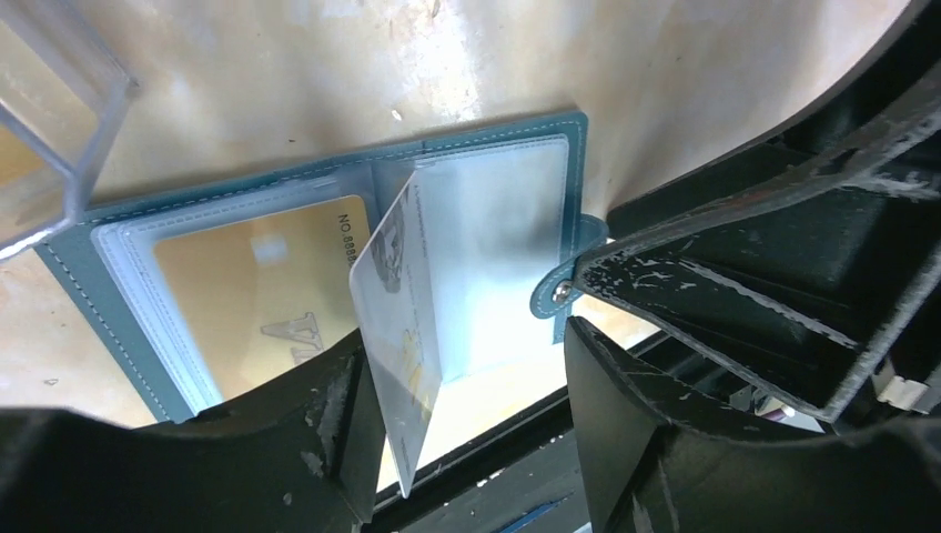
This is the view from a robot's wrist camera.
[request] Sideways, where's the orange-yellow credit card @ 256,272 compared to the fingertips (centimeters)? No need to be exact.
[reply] left: 7 cm
